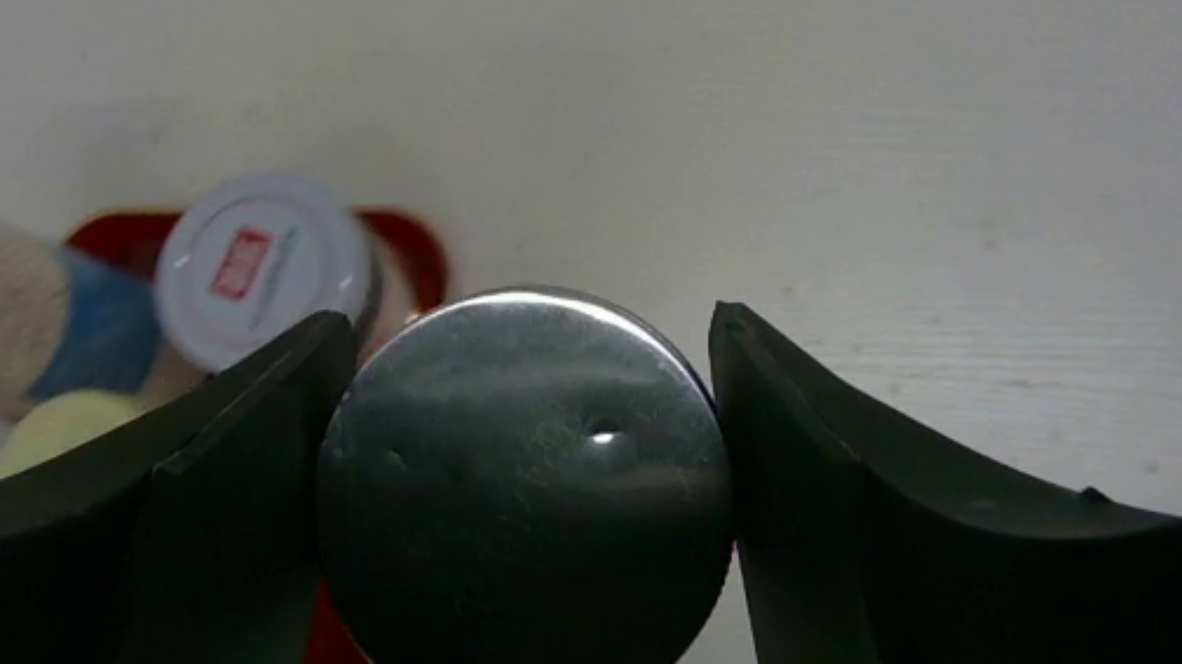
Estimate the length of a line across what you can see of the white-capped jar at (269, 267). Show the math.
Physical size ≈ 6.8 cm
Endpoints: (155, 282), (388, 253)
Size in the image = √((388 - 155)² + (282 - 253)²) = 235 px
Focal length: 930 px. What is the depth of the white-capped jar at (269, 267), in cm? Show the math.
Distance = focal length × physical size / size in the image = 930 × 6.8 / 235 = 26.9 cm
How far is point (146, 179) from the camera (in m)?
0.394
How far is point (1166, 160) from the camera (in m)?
0.339
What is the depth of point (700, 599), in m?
0.111
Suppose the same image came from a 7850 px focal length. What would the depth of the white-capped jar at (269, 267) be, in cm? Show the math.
Distance = focal length × physical size / size in the image = 7850 × 6.8 / 235 = 227.1 cm
